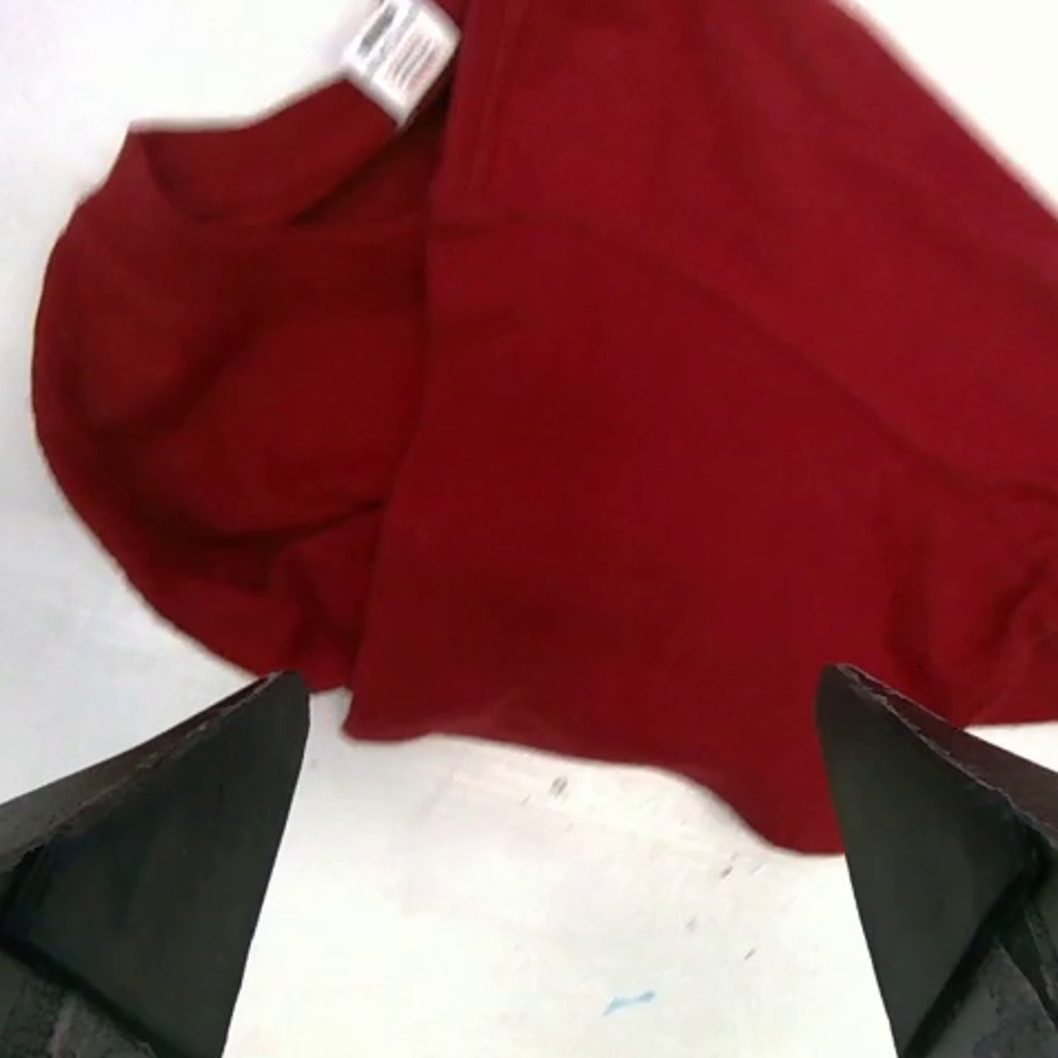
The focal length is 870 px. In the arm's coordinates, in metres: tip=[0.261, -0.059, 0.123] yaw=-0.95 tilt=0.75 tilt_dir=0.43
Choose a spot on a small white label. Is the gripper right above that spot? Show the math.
Small white label: at (402, 54)
Spot straight below the gripper: (518, 588)
Gap right in the picture ≈ -0.028 m
Gap up in the picture ≈ 0.141 m
Picture right, in the arm's axes = (cos(yaw), sin(yaw)) = (cos(-0.95), sin(-0.95)) = (0.582, -0.813)
Picture up, in the arm's axes = (-sin(yaw), cos(yaw)) = (0.813, 0.582)
Move = gap right × picture right + gap up × picture up = -0.028 × (0.582, -0.813) + 0.141 × (0.813, 0.582) = (0.098, 0.105) m
New position = tip + move = (0.261, -0.059) + (0.098, 0.105) = (0.359, 0.046) m
Distance to move = √(0.098² + 0.105²) = 0.144 m
Lined up (within 0.02 m)? 0.144 ≥ 0.02, so no
